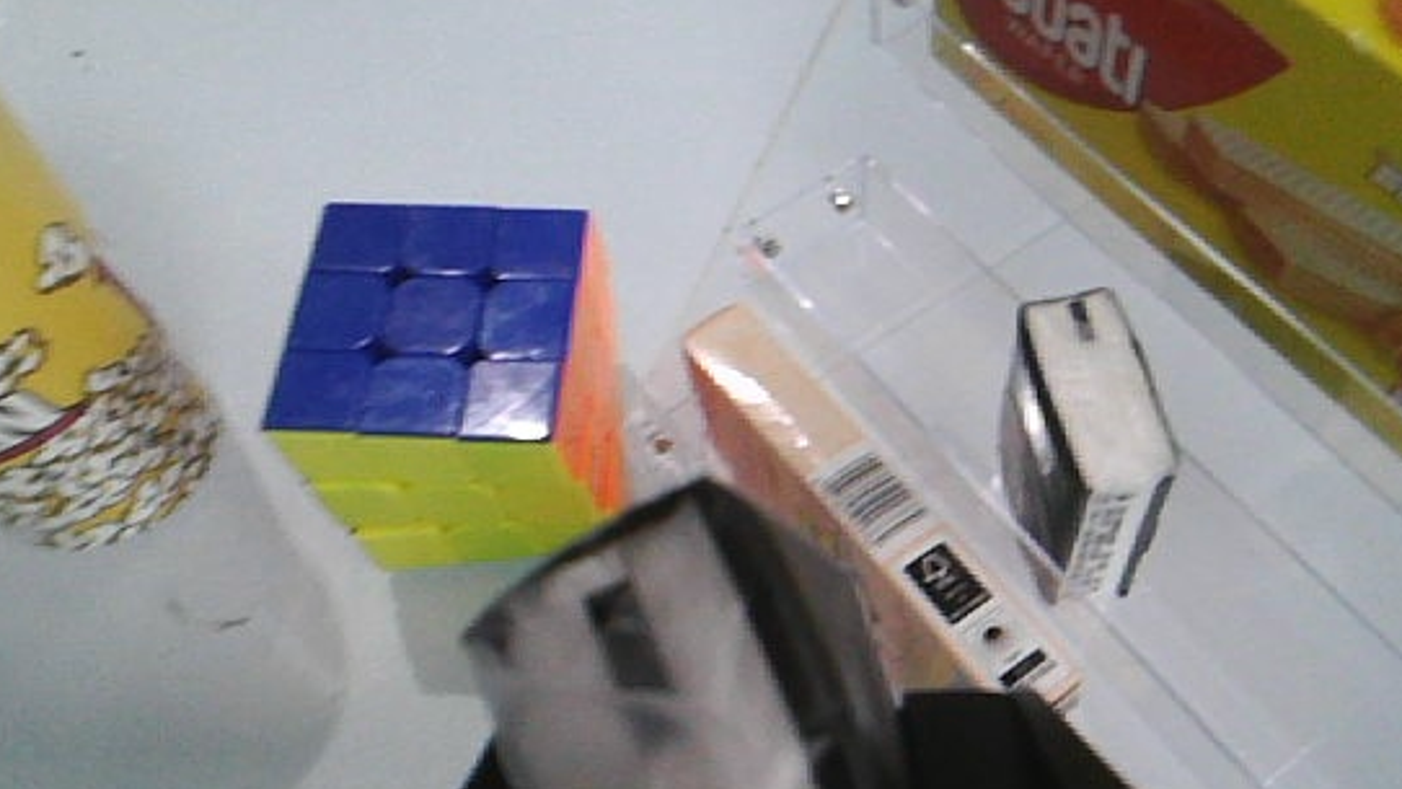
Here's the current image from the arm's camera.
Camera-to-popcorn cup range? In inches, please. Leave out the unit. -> 15.7
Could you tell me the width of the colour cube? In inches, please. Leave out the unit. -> 4.2
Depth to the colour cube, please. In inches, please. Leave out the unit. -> 15.0
